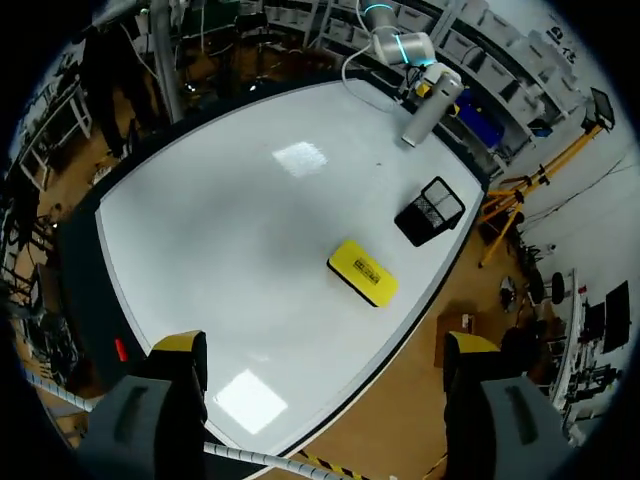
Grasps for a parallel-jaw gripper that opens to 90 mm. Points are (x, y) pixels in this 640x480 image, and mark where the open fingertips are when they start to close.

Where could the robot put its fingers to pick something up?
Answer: [[411, 196], [441, 235]]

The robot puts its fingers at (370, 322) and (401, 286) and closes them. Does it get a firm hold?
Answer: No

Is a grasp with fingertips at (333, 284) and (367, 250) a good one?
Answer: Yes

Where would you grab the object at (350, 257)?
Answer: [[348, 301], [383, 263]]

